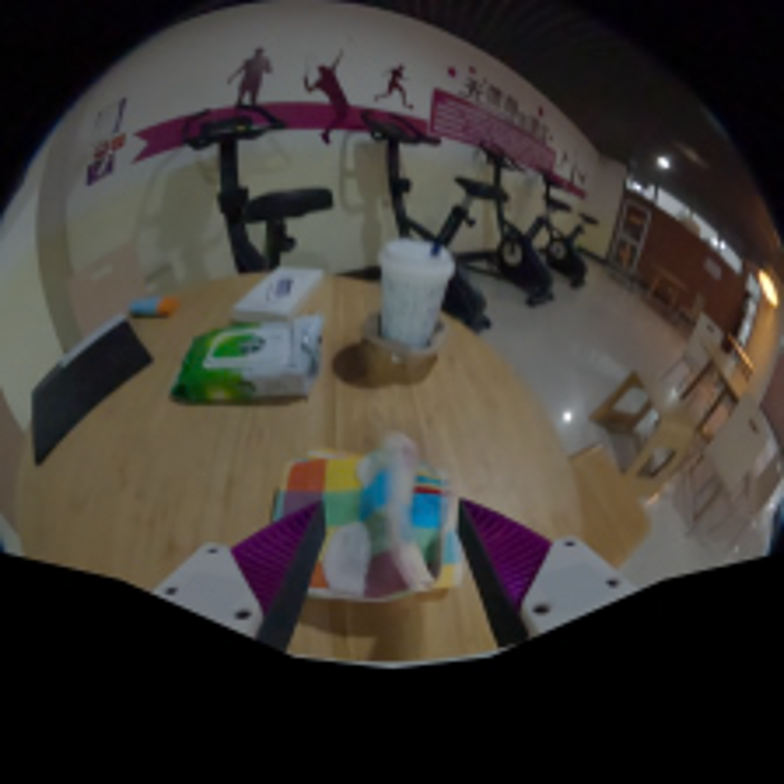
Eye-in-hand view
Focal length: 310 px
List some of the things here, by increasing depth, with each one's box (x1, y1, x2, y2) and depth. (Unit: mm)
- colorful checkered cloth: [273, 452, 462, 602]; 222 mm
- white plastic drink cup: [378, 238, 455, 346]; 323 mm
- green wet wipes pack: [172, 315, 322, 402]; 338 mm
- brown cup holder: [332, 312, 444, 388]; 399 mm
- orange and blue object: [130, 298, 178, 318]; 454 mm
- wooden chair: [570, 444, 651, 567]; 583 mm
- wooden chair: [592, 371, 654, 434]; 1432 mm
- black exercise bike: [360, 108, 508, 332]; 1778 mm
- black exercise bike: [455, 144, 553, 308]; 2552 mm
- black exercise bike: [539, 178, 598, 287]; 3186 mm

